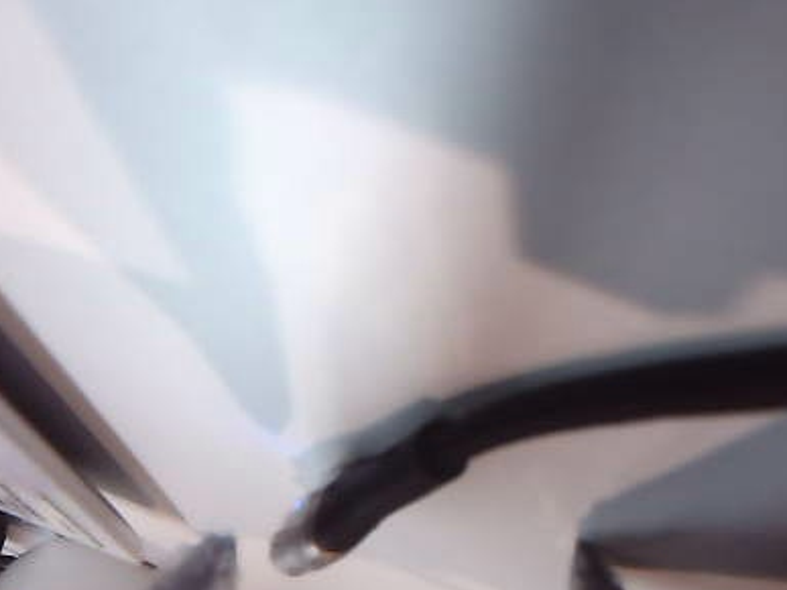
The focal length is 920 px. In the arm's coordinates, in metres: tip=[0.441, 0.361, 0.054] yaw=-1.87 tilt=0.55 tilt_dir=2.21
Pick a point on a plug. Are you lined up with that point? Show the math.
Plug: pixel (306, 534)
Where the gripper would land: (403, 538)
Error right in the picture ≈ -0.011 m
Error up in the picture ≈ -0.002 m
Picture right, in the arm's axes = (cos(yaw), sin(yaw)) = (cos(-1.87), sin(-1.87)) = (-0.295, -0.956)
Picture up, in the arm's axes = (-sin(yaw), cos(yaw)) = (0.956, -0.295)
Move = error right × picture right + error up × picture up = -0.011 × (-0.295, -0.956) + (-0.002) × (0.956, -0.295) = (0.001, 0.011) m
Target = tip + move = (0.441, 0.361) + (0.001, 0.011) = (0.442, 0.372) m
Distance to move = √(0.001² + 0.011²) = 0.011 m
Lined up (within 0.02 m)? 0.011 < 0.02, so yes
